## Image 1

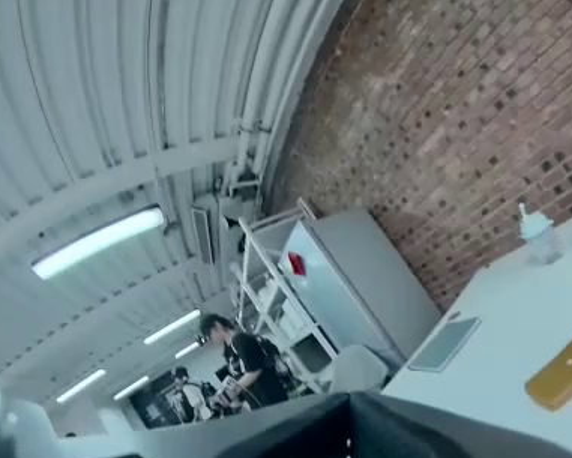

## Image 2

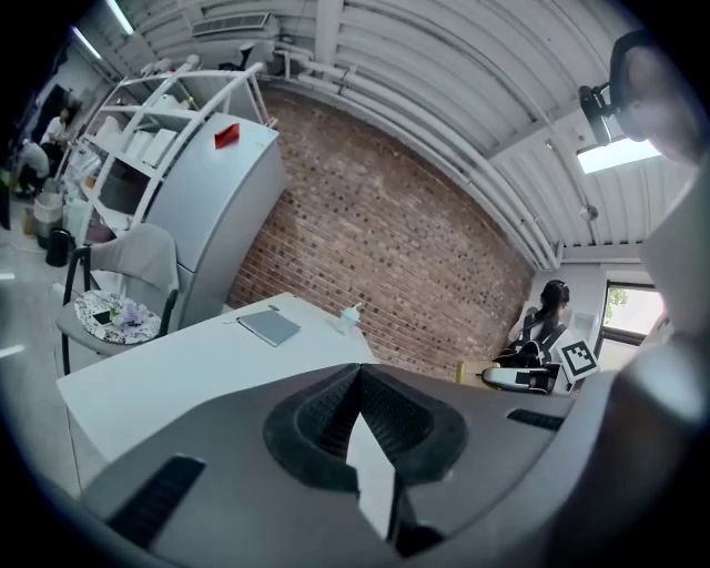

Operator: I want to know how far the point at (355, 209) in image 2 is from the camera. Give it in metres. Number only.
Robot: 1.39
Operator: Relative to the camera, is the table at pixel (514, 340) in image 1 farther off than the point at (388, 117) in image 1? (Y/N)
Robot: N.
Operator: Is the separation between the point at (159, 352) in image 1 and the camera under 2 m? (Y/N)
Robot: N.
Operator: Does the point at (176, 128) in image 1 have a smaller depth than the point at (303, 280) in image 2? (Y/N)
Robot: N.
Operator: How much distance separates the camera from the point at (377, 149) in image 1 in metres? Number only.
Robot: 1.40
